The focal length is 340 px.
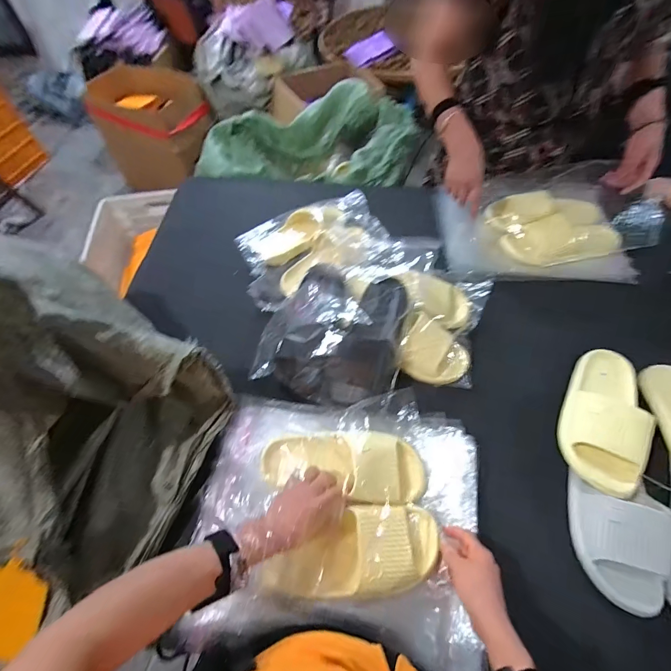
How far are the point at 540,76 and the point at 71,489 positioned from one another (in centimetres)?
110.6

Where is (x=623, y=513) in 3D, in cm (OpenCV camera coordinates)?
(40.6, 25.2, 48.4)

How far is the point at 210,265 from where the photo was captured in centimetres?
80.7

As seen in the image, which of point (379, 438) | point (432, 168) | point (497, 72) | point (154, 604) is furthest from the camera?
point (432, 168)

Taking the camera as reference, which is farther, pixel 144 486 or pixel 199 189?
pixel 199 189

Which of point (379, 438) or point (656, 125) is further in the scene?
point (656, 125)

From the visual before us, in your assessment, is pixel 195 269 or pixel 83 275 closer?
pixel 83 275

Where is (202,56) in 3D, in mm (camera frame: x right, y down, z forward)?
(-723, -1516, 1862)

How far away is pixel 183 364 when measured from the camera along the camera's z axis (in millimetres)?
451

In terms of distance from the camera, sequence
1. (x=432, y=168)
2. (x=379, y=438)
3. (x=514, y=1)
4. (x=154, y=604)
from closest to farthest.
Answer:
(x=154, y=604) < (x=379, y=438) < (x=514, y=1) < (x=432, y=168)

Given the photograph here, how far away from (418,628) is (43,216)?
2.55 m

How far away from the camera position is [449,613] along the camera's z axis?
1.471 feet

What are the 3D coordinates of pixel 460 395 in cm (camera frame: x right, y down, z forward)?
(25.7, 12.3, 70.4)

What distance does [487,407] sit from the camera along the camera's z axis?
68.9 cm

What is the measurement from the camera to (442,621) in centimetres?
44.6

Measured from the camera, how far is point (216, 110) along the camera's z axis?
1.94 m

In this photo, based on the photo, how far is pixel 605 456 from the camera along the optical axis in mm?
526

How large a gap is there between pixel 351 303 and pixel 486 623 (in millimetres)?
457

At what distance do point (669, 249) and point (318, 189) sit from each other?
94.3cm

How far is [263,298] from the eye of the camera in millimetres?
729

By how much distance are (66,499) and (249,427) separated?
26.8cm

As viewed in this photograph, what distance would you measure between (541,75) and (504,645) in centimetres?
93.7

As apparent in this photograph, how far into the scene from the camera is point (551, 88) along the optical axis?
2.296 ft
